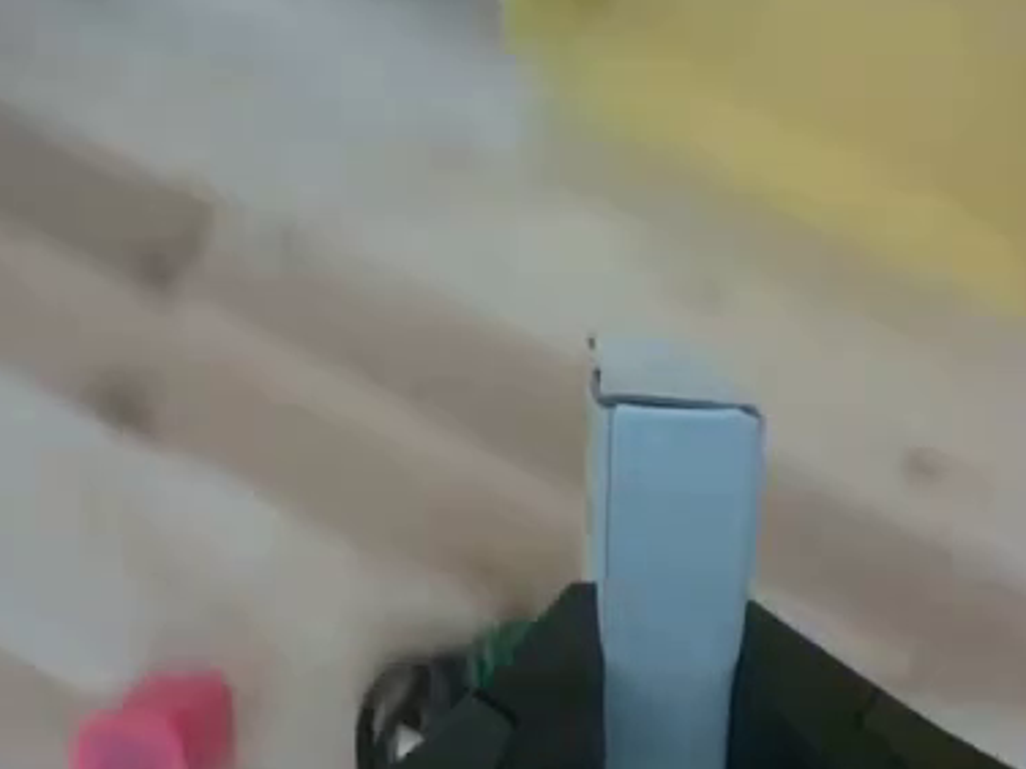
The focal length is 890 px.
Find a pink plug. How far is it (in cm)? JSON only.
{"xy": [156, 743], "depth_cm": 25.6}
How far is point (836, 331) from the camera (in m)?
0.270
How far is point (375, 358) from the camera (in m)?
0.276
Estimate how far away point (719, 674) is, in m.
0.084
